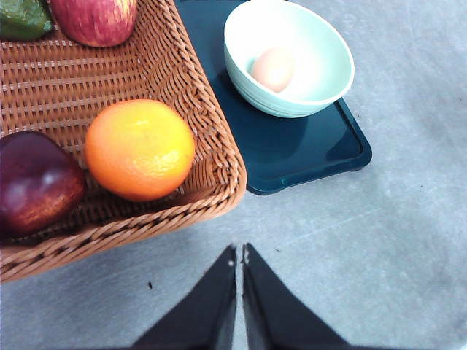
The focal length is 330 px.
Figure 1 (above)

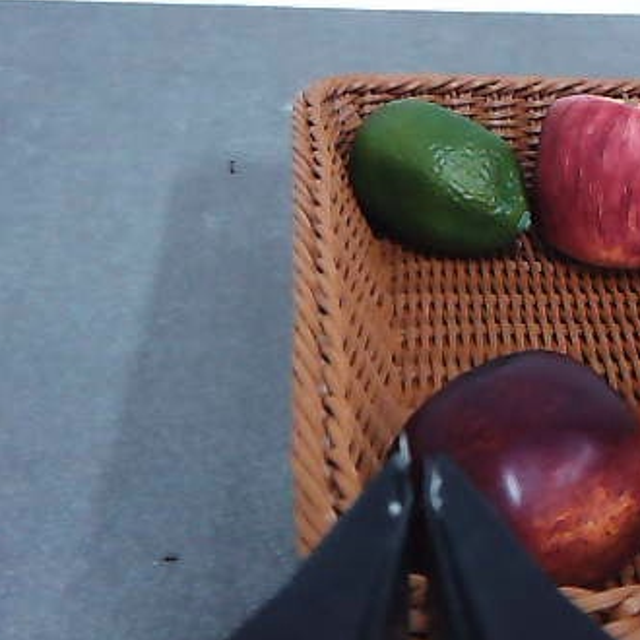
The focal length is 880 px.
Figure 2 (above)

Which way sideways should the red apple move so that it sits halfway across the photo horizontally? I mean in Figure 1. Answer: right
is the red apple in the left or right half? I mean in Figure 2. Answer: right
